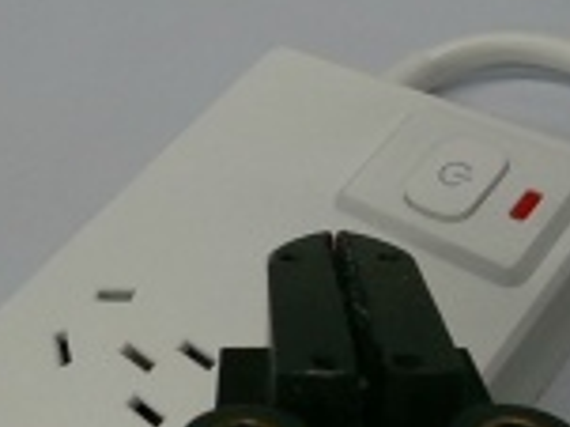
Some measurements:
| viewer distance to the spot at pixel (232, 13) (centimetres) | 24.3 |
| the spot at pixel (262, 134) depth value (centimetres) | 17.0 |
| the spot at pixel (194, 323) distance to camera (centimetres) | 14.2 |
| nearer to lens (the spot at pixel (413, 213) / the spot at pixel (13, 111)) | spot at pixel (413, 213) |
| the spot at pixel (107, 85) distance from lens (centimetres) | 23.7 |
